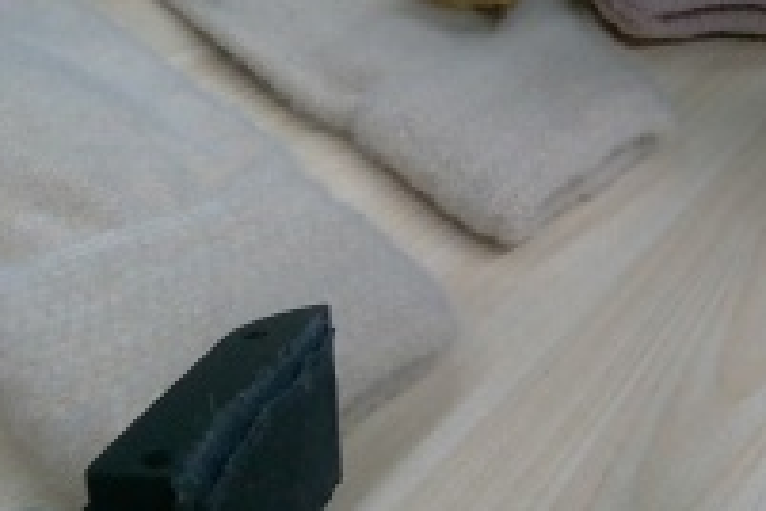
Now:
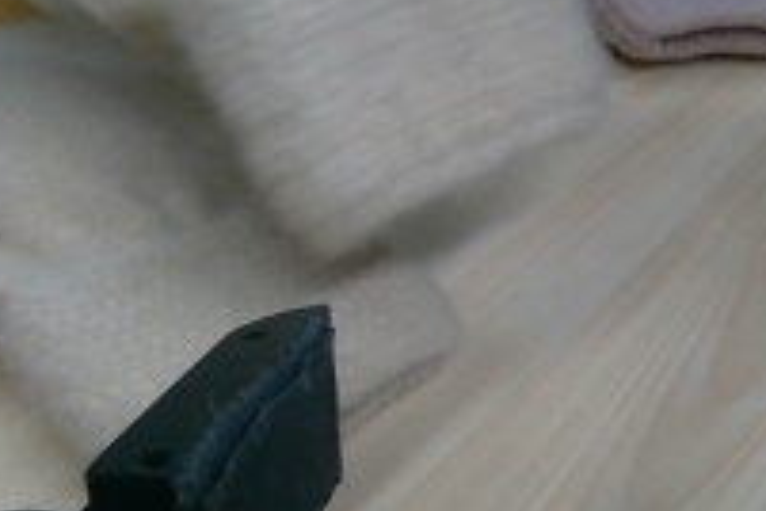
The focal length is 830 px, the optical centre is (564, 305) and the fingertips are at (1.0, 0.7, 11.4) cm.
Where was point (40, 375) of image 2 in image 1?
out of view
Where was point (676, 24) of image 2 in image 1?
[678, 1]
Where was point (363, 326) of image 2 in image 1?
[354, 323]
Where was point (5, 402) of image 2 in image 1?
out of view
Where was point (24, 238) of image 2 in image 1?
out of view
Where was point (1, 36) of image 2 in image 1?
out of view
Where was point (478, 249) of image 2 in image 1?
[472, 239]
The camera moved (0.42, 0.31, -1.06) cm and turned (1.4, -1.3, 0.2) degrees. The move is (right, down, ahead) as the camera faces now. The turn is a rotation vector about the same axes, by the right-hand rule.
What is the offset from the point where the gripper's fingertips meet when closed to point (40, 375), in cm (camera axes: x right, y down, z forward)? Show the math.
Match in image 1: out of view, so can't triangulate
Depth ~ 15.2 cm
Right of the camera = (x - centre x) * depth / focal length = (40 - 564) * 15.2 / 830 = -9.6 cm
Down from the camera = (y - centre y) * depth / focal length = (375 - 305) * 15.2 / 830 = 1.3 cm
From the fingertips = (right, down, depth) - fingertips = (-9.6, 1.3, 15.2) - (1.0, 0.7, 11.4) = (-10.6, 0.6, 3.8) cm
Between the fingers? no
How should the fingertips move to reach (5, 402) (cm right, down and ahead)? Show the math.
Match in image 1: out of view, so can't triangulate
Depth ~ 15.4 cm
Right of the camera = (x - centre x) * depth / focal length = (5 - 564) * 15.4 / 830 = -10.4 cm
Down from the camera = (y - centre y) * depth / focal length = (402 - 305) * 15.4 / 830 = 1.8 cm
From the fingertips = (right, down, depth) - fingertips = (-10.4, 1.8, 15.4) - (1.0, 0.7, 11.4) = (-11.4, 1.1, 4.0) cm
Between the fingers? no
